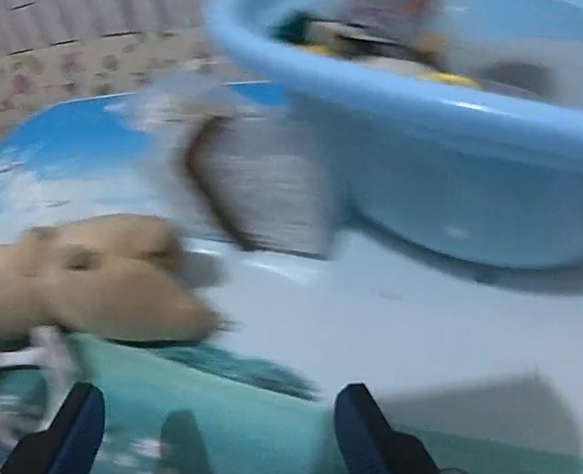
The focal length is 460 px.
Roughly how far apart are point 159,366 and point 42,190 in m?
0.179

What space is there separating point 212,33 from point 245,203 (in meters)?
0.068

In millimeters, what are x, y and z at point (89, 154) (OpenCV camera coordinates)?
(-140, -60, 297)

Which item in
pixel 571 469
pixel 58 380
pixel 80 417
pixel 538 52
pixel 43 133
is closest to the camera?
pixel 80 417

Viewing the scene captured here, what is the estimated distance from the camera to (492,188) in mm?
135

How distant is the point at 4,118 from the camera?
1060 mm

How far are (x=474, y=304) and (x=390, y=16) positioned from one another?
114 millimetres

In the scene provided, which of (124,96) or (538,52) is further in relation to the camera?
(124,96)

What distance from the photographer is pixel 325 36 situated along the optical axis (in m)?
0.158

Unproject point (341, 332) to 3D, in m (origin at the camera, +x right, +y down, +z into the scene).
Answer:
(0.019, 0.036, 0.171)

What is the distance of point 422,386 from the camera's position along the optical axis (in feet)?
0.494

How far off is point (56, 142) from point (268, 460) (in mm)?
297

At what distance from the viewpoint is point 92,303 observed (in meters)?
0.153

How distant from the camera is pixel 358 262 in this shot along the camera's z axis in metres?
0.194

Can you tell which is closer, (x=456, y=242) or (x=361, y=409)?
(x=361, y=409)

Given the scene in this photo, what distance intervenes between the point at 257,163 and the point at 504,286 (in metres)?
0.112

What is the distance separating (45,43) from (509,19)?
94.9 centimetres

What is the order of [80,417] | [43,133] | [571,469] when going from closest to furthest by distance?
[80,417] → [571,469] → [43,133]

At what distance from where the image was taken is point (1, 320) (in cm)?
16.2

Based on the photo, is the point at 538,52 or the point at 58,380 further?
the point at 538,52

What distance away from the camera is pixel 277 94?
1.028 ft

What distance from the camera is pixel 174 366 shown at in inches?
6.58

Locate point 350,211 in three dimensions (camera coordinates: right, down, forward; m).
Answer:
(0.028, -0.012, 0.217)
